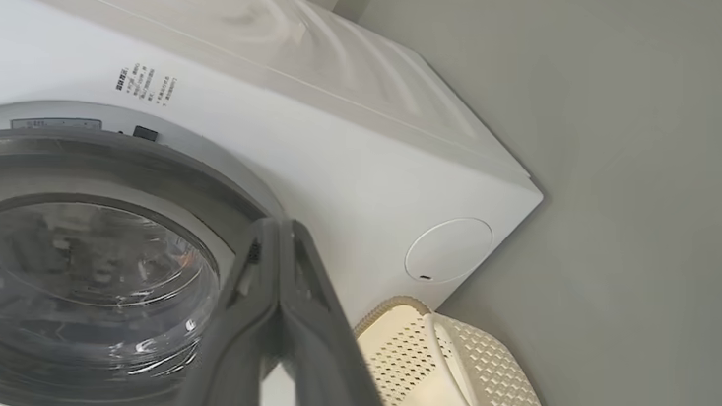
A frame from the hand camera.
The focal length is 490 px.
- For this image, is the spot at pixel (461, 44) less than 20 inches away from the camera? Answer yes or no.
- No
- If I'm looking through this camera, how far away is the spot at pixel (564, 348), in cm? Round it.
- About 56 centimetres
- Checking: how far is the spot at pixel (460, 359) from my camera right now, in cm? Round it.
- About 53 centimetres
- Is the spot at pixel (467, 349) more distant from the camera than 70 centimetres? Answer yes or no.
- No
